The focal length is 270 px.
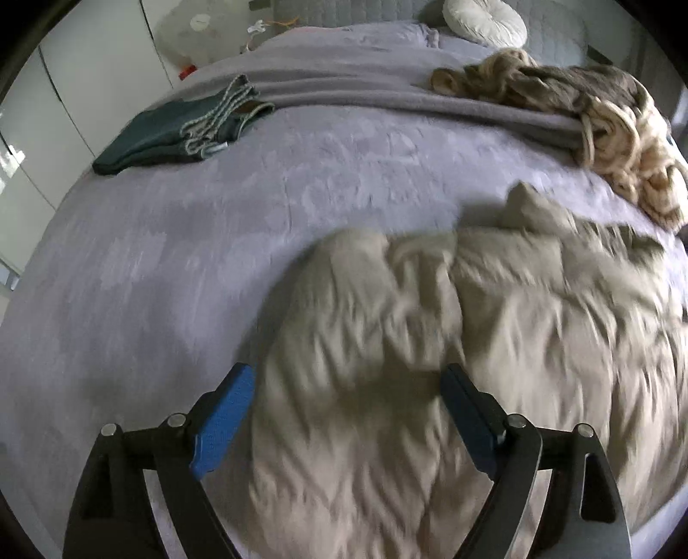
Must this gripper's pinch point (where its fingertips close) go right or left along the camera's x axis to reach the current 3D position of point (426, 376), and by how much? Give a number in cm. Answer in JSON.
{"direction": "right", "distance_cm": 4.1}

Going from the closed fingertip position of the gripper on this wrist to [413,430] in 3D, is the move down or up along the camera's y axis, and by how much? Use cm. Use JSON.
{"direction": "down", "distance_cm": 3.3}

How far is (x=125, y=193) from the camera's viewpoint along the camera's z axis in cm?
28.2

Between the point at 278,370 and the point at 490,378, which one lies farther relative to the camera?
the point at 278,370

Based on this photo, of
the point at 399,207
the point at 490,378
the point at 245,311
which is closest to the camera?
the point at 490,378

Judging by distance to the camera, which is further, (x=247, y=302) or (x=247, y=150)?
(x=247, y=150)

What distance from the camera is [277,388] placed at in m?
0.135

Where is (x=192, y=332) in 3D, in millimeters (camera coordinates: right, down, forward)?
(-115, 32, 178)

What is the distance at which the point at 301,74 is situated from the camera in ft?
1.243

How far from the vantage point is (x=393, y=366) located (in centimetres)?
12.9

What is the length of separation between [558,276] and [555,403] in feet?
0.301

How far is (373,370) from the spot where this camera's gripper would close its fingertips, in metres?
0.017

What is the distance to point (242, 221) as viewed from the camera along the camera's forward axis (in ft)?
0.766

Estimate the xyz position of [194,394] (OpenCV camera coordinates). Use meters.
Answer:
(-0.102, 0.071, 0.152)

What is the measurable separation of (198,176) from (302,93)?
242mm

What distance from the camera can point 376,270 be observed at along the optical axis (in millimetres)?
162

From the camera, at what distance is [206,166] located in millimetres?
290

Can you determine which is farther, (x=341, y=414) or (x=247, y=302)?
(x=247, y=302)

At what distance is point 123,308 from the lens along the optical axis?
191 mm

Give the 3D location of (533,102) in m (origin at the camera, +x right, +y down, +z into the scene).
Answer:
(0.288, -0.287, 0.245)

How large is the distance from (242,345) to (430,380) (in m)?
0.125

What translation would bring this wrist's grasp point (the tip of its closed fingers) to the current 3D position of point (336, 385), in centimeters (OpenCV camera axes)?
(-0.4, 1.3, -0.1)

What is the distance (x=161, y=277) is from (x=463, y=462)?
270 millimetres

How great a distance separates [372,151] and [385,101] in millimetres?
142

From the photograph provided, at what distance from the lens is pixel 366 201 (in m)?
0.239

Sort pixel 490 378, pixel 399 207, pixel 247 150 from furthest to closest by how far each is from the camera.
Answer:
pixel 247 150 → pixel 399 207 → pixel 490 378

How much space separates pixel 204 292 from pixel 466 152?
13.15 inches
